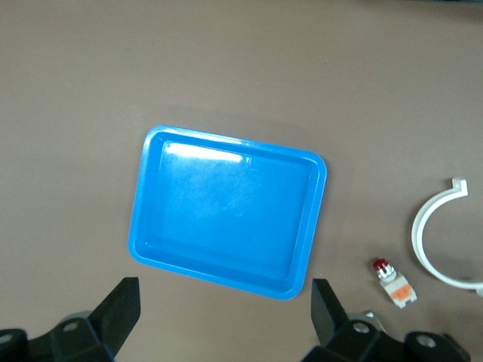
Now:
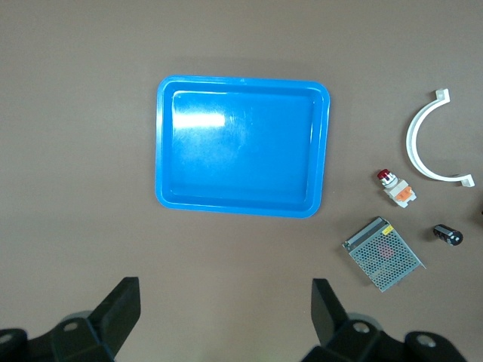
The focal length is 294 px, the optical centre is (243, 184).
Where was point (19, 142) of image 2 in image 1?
[6, 168]
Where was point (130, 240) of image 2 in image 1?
[96, 288]
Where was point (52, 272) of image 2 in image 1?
[12, 308]
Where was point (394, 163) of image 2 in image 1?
[395, 253]
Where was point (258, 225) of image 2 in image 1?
[233, 296]
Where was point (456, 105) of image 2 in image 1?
[475, 199]
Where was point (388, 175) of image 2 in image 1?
[385, 267]
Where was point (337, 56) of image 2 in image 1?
[343, 127]
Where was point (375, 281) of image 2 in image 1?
out of view
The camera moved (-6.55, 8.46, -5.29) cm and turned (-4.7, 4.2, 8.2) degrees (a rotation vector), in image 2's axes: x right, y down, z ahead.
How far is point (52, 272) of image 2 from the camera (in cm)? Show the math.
In image 1: (12, 308)
Lens distortion: small
With the camera's turn undone = (12, 308) rotated by (4.7, -4.2, -8.2) degrees = (4, 320)
Parallax in x = 4 - 52 = -48 px
Pixels from centre = 4 - 243 = -239 px
Depth = (focal length · move right - pixels from centre · move ahead) / parallax = (294 · (-6.55) - (-239) · (-5.29)) / (-48) = (-1925.7 - 1264.31) / (-48) = -3190.01 / (-48) = 66.5 cm
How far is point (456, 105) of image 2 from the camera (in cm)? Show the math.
In image 1: (475, 199)
Lens distortion: small
With the camera's turn undone = (475, 199) rotated by (4.7, -4.2, -8.2) degrees = (441, 145)
Parallax in y = 145 - 105 = 40 px
Pixels from centre = 145 - 184 = -39 px
Depth = (focal length · move down - pixels from centre · move ahead) / parallax = (294 · 8.46 - (-39) · (-5.29)) / 40 = (2487.24 - 206.31) / 40 = 2280.93 / 40 = 57.0 cm
